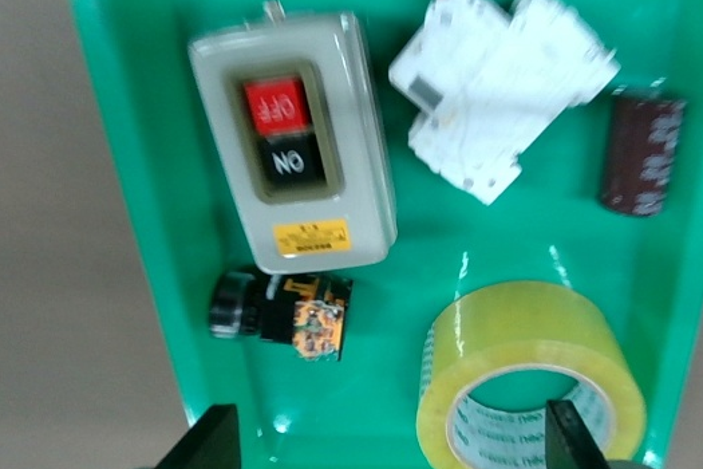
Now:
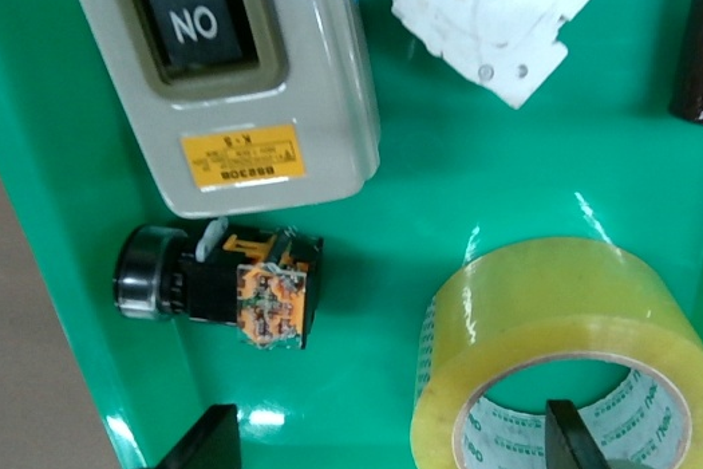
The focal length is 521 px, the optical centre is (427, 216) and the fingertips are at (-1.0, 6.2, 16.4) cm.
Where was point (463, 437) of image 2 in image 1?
[454, 426]
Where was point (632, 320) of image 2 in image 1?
[571, 344]
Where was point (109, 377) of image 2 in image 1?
[197, 379]
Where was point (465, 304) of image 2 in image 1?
[456, 329]
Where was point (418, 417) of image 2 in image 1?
[422, 410]
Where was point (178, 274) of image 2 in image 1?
[253, 307]
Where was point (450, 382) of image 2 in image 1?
[445, 385]
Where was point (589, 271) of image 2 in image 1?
[543, 307]
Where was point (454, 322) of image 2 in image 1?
[448, 342]
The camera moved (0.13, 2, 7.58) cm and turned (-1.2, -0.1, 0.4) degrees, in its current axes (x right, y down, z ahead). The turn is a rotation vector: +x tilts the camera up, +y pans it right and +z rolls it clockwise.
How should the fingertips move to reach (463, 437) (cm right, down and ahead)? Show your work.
Match in image 1: (454, 426)
Lens distortion: small
With the camera's turn undone = (454, 426) rotated by (1.2, 0.1, -0.4) degrees = (456, 413)
Disparity in y = 413 − 437 = -24 px
Pixels from centre = 413 − 216 = 197 px
Depth = (focal length × move down − pixels from centre × move ahead) ÷ disparity = (521 × 2 − 197 × 7.58) ÷ (-24) = (1042 − 1493.26) ÷ (-24) = -451.26 ÷ (-24) = 18.8 cm
Right of the camera = (x − centre x) × depth ÷ focal length = (463 − 427) × 18.8 ÷ 521 = 1.3 cm
Down from the camera = (y − centre y) × depth ÷ focal length = (437 − 216) × 18.8 ÷ 521 = 8.0 cm
From the fingertips = (right, down, depth) − fingertips = (1.3, 8.0, 18.8) − (-1.0, 6.2, 16.4) = (2.3, 1.8, 2.4) cm
Between the fingers? no
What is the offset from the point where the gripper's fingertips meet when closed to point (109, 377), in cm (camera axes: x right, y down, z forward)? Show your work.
Match in image 1: (197, 379)
Lens distortion: small
With the camera's turn undone = (197, 379) rotated by (1.2, 0.1, -0.4) degrees = (201, 369)
Disparity in x = 201 − 109 = 92 px
Pixels from centre = 201 − 427 = -226 px
Depth = (focal length × move right − pixels from centre × move ahead) ÷ disparity = (521 × 0.13 − (-226) × 7.58) ÷ 92 = (67.73 − (-1713.08)) ÷ 92 = 1780.81 ÷ 92 = 19.4 cm
Right of the camera = (x − centre x) × depth ÷ focal length = (109 − 427) × 19.4 ÷ 521 = -11.8 cm
Down from the camera = (y − centre y) × depth ÷ focal length = (377 − 216) × 19.4 ÷ 521 = 6.0 cm
From the fingertips = (right, down, depth) − fingertips = (-11.8, 6.0, 19.4) − (-1.0, 6.2, 16.4) = (-10.8, -0.2, 3.0) cm
Between the fingers? no
